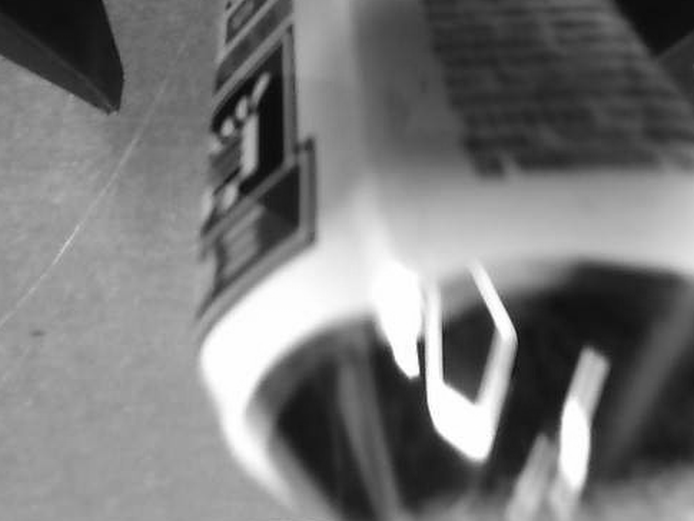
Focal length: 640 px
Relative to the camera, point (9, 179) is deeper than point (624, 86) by 0.19 m.
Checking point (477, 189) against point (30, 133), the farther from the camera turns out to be point (30, 133).
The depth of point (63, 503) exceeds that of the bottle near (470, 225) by 0.41 m.
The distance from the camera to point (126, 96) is 0.23 m.
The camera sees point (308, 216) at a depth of 0.07 m.
